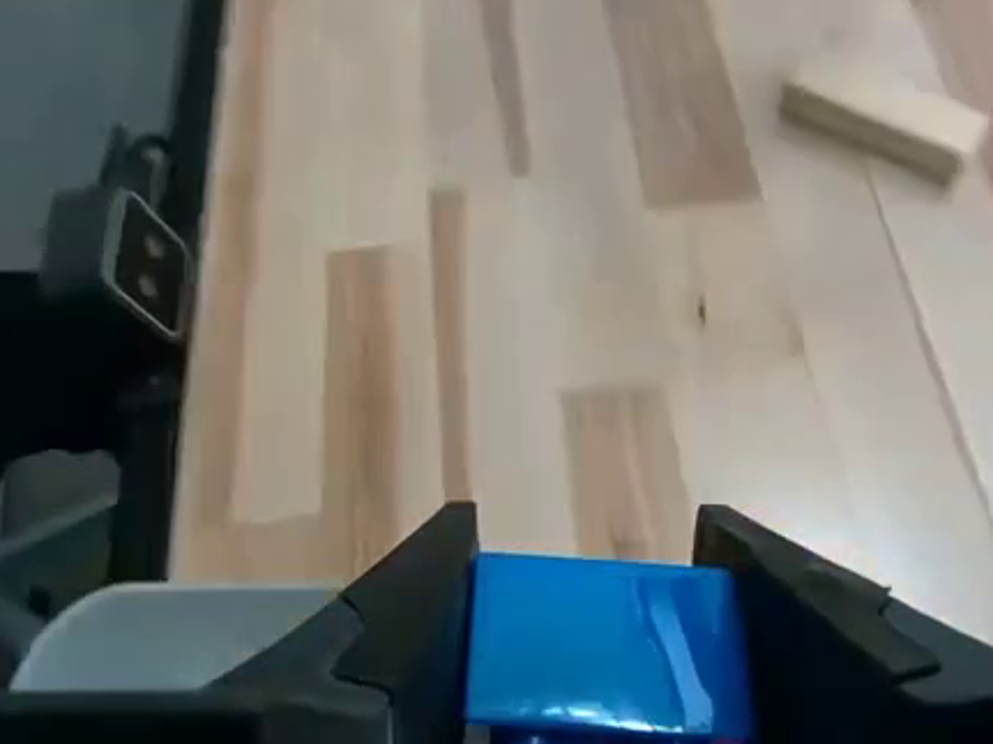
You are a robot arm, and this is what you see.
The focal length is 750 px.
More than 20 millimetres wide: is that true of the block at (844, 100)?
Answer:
Yes
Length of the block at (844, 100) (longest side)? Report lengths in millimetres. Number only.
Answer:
77
